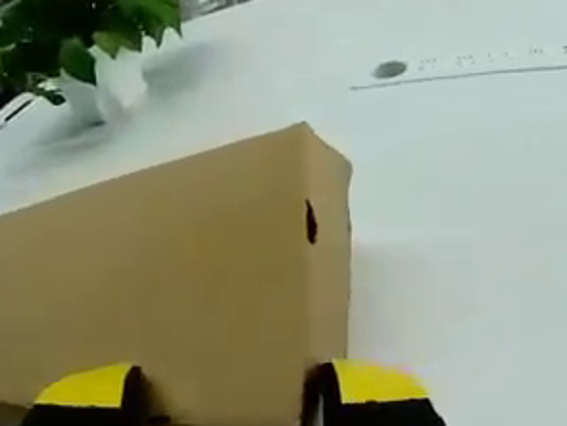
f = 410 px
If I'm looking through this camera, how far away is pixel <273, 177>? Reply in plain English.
Pixel <273, 177> is at a depth of 6.6 in.
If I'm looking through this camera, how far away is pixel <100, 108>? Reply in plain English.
Pixel <100, 108> is at a depth of 23.7 in.
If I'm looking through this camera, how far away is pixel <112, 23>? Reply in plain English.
Pixel <112, 23> is at a depth of 19.9 in.
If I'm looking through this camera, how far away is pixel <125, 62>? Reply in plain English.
Pixel <125, 62> is at a depth of 23.6 in.
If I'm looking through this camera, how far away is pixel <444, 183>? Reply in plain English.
Pixel <444, 183> is at a depth of 10.6 in.
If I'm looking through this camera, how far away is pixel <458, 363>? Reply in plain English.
Pixel <458, 363> is at a depth of 7.0 in.
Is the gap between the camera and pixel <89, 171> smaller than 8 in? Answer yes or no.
no
